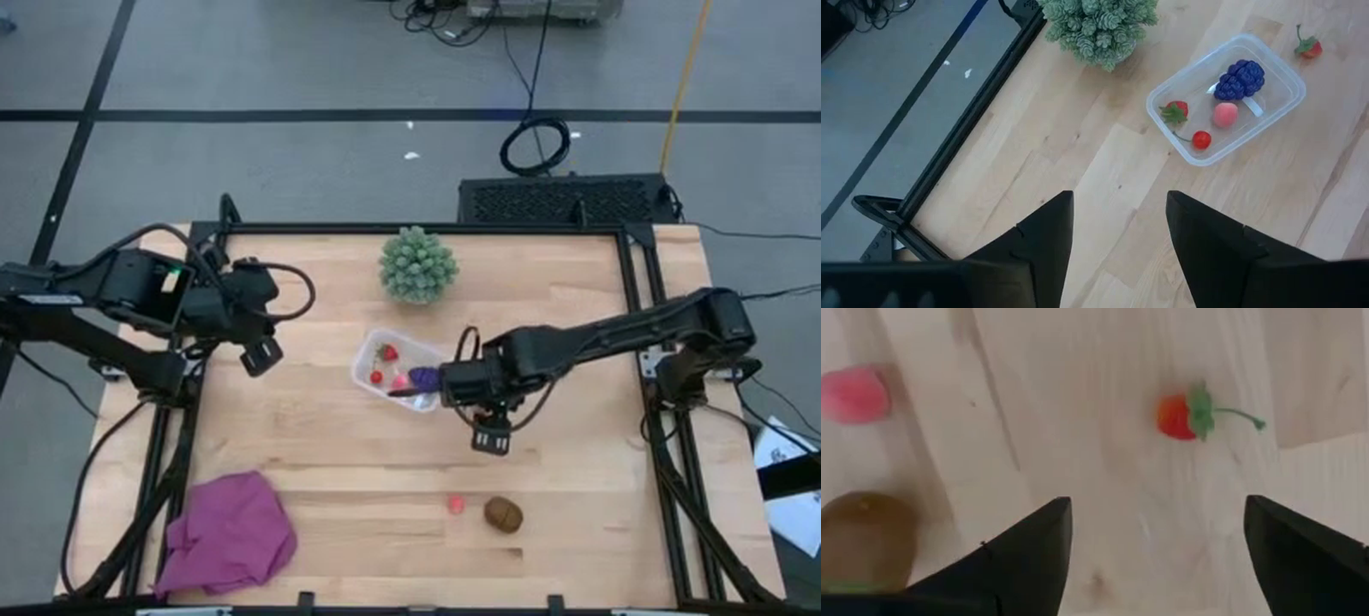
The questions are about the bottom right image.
how far away is the kiwi at x=858, y=541 from the camera in this shot 19.1cm
Looking at this frame, how far are the fingertips from the pink berry at x=850, y=393? 16.7cm
In the wrist camera image, what side-to-side and up-down translation aligns the tool tip with the kiwi at x=858, y=541? Left by 14.0cm; down by 5.6cm
